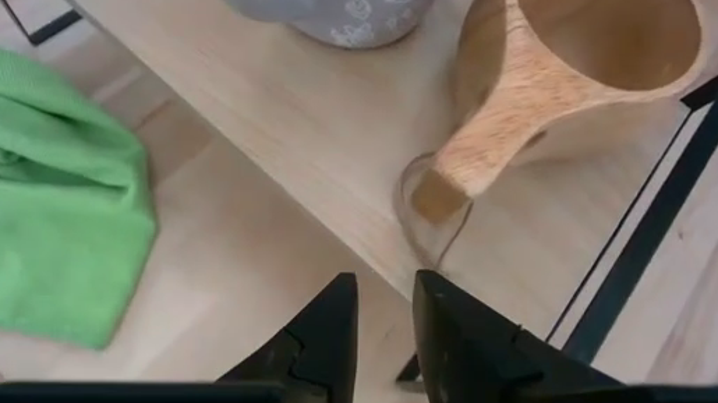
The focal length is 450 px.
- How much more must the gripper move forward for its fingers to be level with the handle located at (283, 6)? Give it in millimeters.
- 109 millimeters
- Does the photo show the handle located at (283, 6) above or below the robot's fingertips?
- above
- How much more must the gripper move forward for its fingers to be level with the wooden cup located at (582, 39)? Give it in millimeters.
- 142 millimeters
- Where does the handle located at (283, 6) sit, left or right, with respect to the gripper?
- left
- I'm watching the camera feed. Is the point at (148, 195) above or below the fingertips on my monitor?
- above
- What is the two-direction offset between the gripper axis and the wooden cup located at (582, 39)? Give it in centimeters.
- 11.3 centimeters right, then 6.1 centimeters up
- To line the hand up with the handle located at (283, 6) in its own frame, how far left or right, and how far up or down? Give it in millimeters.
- 31 millimeters left, then 73 millimeters up
